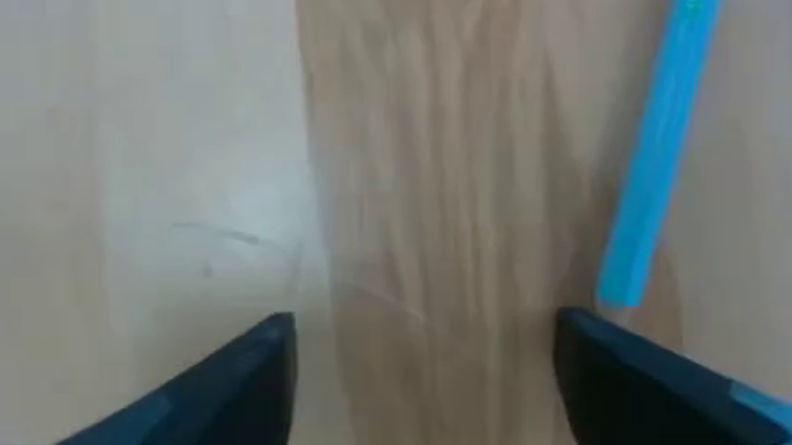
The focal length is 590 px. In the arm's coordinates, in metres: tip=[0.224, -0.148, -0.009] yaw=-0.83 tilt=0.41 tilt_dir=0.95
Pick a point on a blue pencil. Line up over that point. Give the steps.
Blue pencil: at (668, 106)
Where the gripper would land: (421, 334)
Gap right in the image ≈ 0.045 m
Gap up in the image ≈ 0.042 m
Image right, in the arm's axes = (cos(yaw), sin(yaw)) = (cos(-0.83), sin(-0.83)) = (0.675, -0.738)
Image up, in the arm's axes = (-sin(yaw), cos(yaw)) = (0.738, 0.675)
Move = gap right × image right + gap up × image up = 0.045 × (0.675, -0.738) + 0.042 × (0.738, 0.675) = (0.061, -0.005) m
Target = tip + move = (0.224, -0.148) + (0.061, -0.005) = (0.285, -0.153) m
Distance to move = √(0.061² + (-0.005)²) = 0.061 m
Lined up before moving (within 0.02 m)? 0.061 ≥ 0.02, so no
